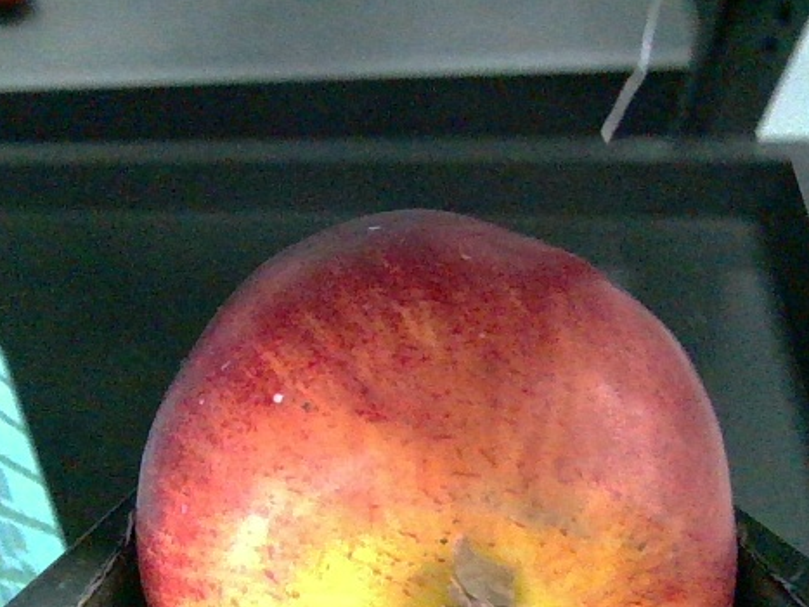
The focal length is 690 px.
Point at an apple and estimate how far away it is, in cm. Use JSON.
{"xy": [435, 515], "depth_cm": 6.3}
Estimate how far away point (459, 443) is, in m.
0.063
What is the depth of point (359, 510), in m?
0.063
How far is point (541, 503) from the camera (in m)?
0.063
